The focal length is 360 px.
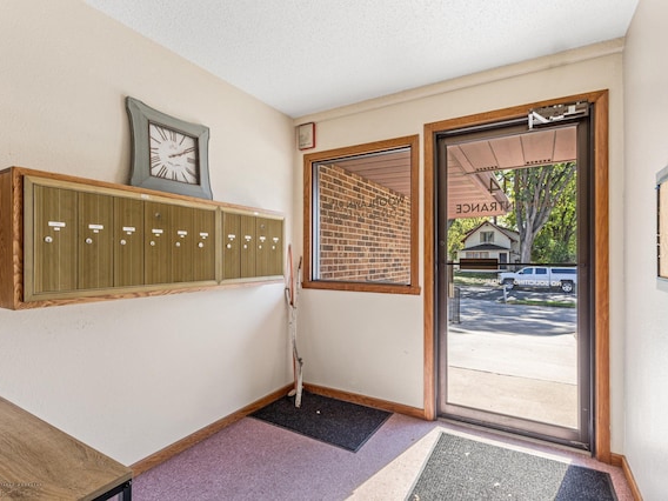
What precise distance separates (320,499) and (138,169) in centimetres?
203

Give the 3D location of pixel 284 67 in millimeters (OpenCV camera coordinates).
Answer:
(-334, -1241, 2437)

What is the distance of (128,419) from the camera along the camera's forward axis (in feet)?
6.72

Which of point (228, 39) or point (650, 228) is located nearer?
point (650, 228)

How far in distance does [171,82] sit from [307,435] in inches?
98.0

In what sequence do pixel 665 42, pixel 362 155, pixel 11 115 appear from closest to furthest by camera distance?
pixel 665 42 < pixel 11 115 < pixel 362 155

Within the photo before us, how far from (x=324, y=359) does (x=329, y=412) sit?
47 cm

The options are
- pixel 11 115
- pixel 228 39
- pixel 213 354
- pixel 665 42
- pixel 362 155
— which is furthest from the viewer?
pixel 362 155

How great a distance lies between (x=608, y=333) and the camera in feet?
6.90

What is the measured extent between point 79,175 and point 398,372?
7.98ft

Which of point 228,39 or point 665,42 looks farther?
point 228,39

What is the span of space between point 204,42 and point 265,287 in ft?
5.80

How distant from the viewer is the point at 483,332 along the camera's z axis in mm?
2639

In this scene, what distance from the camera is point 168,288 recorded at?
2.05 meters

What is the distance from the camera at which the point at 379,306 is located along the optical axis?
2.90m

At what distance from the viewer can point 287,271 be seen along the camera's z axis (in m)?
3.17

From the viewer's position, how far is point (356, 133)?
3.02 meters

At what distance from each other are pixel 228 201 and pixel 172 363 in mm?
1163

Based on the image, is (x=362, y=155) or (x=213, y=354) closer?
(x=213, y=354)

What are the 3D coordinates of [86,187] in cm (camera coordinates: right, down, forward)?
(-113, -29, 169)

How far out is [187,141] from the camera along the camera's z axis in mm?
2347

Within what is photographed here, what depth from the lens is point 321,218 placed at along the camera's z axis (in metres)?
3.33

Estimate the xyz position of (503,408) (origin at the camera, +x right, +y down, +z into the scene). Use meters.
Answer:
(1.26, 1.17, 2.57)
